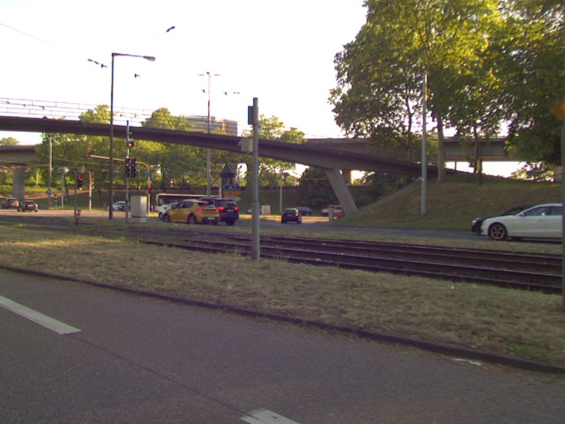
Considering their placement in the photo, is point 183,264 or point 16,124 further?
point 16,124

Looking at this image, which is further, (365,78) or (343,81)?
(343,81)

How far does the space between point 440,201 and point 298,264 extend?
3307cm

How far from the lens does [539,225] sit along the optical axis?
20.7 metres

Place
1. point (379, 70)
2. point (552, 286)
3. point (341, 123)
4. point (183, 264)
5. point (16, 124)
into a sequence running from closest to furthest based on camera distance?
1. point (552, 286)
2. point (183, 264)
3. point (16, 124)
4. point (379, 70)
5. point (341, 123)

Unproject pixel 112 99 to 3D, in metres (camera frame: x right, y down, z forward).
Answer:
(-10.23, -6.58, 31.68)

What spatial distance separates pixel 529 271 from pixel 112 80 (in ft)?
89.4

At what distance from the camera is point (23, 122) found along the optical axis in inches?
1354

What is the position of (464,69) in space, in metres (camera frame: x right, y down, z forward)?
(13.39, -10.35, 42.18)

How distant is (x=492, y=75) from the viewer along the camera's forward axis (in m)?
42.0

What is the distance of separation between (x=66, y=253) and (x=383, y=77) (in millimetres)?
35473

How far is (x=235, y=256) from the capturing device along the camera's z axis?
1107 cm

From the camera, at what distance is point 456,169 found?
2039 inches

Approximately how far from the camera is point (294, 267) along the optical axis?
9471 millimetres

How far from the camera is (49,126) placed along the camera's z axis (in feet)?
117

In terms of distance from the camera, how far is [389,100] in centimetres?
5878

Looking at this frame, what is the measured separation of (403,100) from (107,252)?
49.6m

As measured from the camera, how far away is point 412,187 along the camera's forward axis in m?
48.3

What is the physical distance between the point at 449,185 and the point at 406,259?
3306 cm

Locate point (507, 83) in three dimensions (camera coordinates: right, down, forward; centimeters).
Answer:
(1453, -818, 3736)

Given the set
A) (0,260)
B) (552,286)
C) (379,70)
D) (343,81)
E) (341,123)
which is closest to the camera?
(552,286)

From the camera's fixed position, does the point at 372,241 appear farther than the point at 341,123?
No

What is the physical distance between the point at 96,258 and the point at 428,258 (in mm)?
6852
